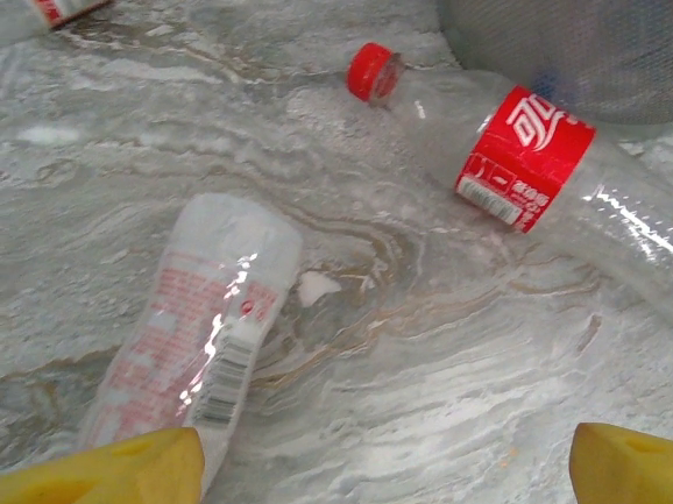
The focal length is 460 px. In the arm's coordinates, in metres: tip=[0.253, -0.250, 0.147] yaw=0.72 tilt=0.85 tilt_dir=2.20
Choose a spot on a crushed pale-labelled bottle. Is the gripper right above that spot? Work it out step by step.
Crushed pale-labelled bottle: pixel (192, 338)
Spot straight below the gripper: (357, 463)
Gap right in the image ~ -0.067 m
Gap up in the image ~ 0.044 m
Image right, in the arm's axes = (cos(yaw), sin(yaw)) = (cos(0.72), sin(0.72)) = (0.752, 0.659)
Image up, in the arm's axes = (-sin(yaw), cos(yaw)) = (-0.659, 0.752)
Move = gap right * image right + gap up * image up = -0.067 * (0.752, 0.659) + 0.044 * (-0.659, 0.752) = (-0.079, -0.011) m
Target = tip + move = (0.253, -0.250) + (-0.079, -0.011) = (0.174, -0.261) m
Length of the move = sqrt((-0.079)**2 + (-0.011)**2) = 0.080 m
Lined up (within 0.02 m)? 0.080 >= 0.02, so no
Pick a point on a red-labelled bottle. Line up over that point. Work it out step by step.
Red-labelled bottle: pixel (530, 163)
Spot straight below the gripper: (357, 463)
Gap right in the image ~ 0.076 m
Gap up in the image ~ 0.129 m
Image right, in the arm's axes = (cos(yaw), sin(yaw)) = (cos(0.72), sin(0.72)) = (0.752, 0.659)
Image up, in the arm's axes = (-sin(yaw), cos(yaw)) = (-0.659, 0.752)
Move = gap right * image right + gap up * image up = 0.076 * (0.752, 0.659) + 0.129 * (-0.659, 0.752) = (-0.028, 0.147) m
Target = tip + move = (0.253, -0.250) + (-0.028, 0.147) = (0.225, -0.103) m
Length of the move = sqrt((-0.028)**2 + 0.147**2) = 0.150 m
Already lined up (within 0.02 m)? 0.150 >= 0.02, so no
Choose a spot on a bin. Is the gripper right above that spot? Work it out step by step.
Bin: pixel (606, 47)
Spot straight below the gripper: (357, 463)
Gap right in the image ~ 0.118 m
Gap up in the image ~ 0.194 m
Image right, in the arm's axes = (cos(yaw), sin(yaw)) = (cos(0.72), sin(0.72)) = (0.752, 0.659)
Image up, in the arm's axes = (-sin(yaw), cos(yaw)) = (-0.659, 0.752)
Move = gap right * image right + gap up * image up = 0.118 * (0.752, 0.659) + 0.194 * (-0.659, 0.752) = (-0.039, 0.224) m
Target = tip + move = (0.253, -0.250) + (-0.039, 0.224) = (0.214, -0.026) m
Length of the move = sqrt((-0.039)**2 + 0.224**2) = 0.227 m
Lined up (within 0.02 m)? 0.227 >= 0.02, so no
